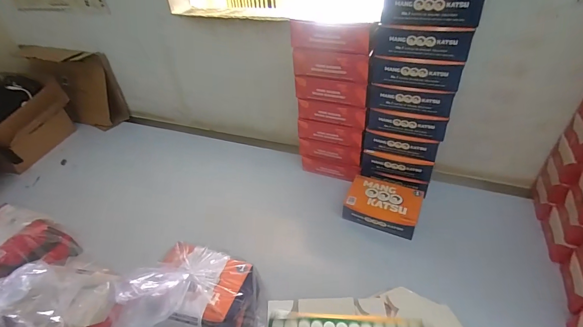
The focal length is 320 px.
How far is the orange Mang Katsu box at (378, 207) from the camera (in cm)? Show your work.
Edges: (346, 194), (419, 217)
Physical span ≈ 18.8 cm
Apparent span = √((419 - 346)² + (217 - 194)²) = 77 px
Depth = focal length × physical span / apparent span = 320 × 18.8 / 77 = 78.1 cm
